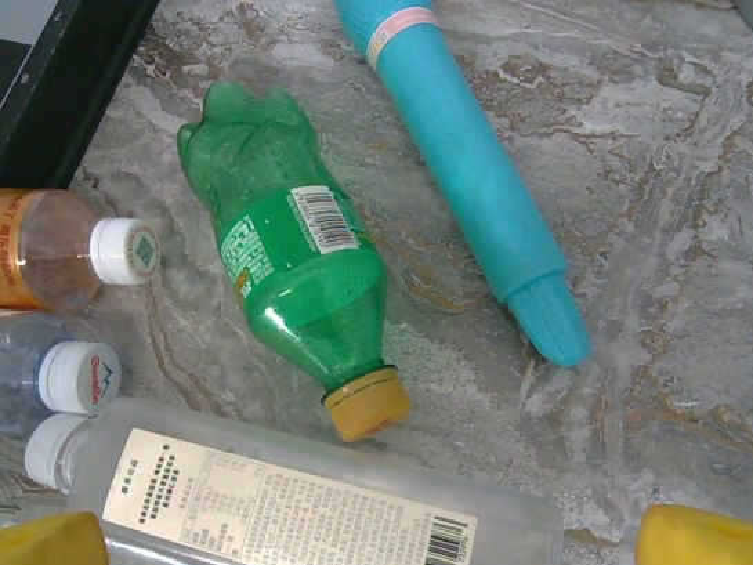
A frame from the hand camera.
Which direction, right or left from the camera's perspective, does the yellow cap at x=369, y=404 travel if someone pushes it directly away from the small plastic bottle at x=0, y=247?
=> Right
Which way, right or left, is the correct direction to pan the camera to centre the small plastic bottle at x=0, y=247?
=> Left
